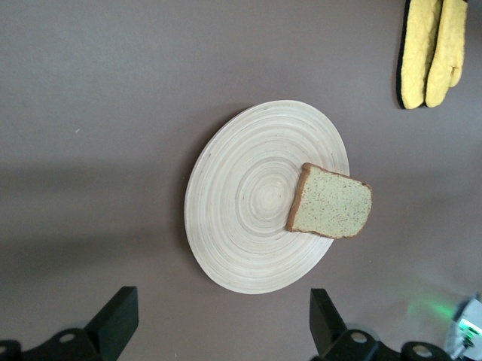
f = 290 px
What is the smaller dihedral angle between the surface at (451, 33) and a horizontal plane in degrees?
4
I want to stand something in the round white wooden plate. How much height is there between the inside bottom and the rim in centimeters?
2.4
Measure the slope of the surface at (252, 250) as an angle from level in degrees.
12
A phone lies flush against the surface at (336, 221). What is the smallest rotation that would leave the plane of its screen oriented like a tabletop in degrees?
17
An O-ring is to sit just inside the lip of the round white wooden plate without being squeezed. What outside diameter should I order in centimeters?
27.7
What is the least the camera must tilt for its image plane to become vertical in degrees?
57
